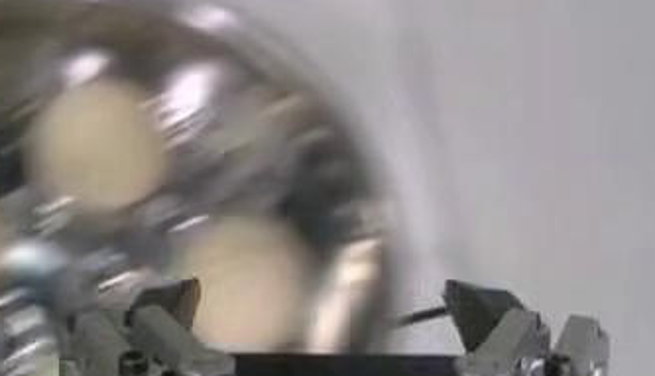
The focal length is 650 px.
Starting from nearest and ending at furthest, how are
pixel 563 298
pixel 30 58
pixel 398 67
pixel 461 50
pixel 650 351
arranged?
pixel 30 58, pixel 650 351, pixel 563 298, pixel 461 50, pixel 398 67

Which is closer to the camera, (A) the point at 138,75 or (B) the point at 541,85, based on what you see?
(A) the point at 138,75

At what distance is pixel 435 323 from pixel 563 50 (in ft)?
0.842

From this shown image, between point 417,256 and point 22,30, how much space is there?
0.399 m

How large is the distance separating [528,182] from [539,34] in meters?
0.120

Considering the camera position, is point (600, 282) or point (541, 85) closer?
point (600, 282)

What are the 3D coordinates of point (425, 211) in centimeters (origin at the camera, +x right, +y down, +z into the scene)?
(9.5, 2.2, 63.8)

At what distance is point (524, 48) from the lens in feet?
1.779

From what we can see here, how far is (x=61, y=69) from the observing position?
1.201ft

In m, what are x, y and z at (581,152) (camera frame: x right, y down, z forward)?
(0.183, -0.027, 0.475)

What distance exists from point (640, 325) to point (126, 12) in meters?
0.367

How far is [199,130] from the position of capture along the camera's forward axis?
38.2cm

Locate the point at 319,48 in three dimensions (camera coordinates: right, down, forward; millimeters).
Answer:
(-9, -151, 688)

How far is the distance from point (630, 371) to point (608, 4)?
0.812 ft

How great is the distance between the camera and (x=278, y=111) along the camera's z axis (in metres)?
0.380

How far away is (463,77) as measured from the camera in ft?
2.039

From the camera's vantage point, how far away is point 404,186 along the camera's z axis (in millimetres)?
645

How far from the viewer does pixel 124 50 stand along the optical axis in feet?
1.218

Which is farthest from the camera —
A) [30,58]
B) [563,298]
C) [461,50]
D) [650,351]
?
[461,50]

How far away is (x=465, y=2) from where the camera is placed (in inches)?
24.73

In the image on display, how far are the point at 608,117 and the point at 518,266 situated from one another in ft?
0.462

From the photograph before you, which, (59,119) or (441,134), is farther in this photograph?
(441,134)

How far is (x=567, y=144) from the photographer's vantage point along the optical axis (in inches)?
19.24
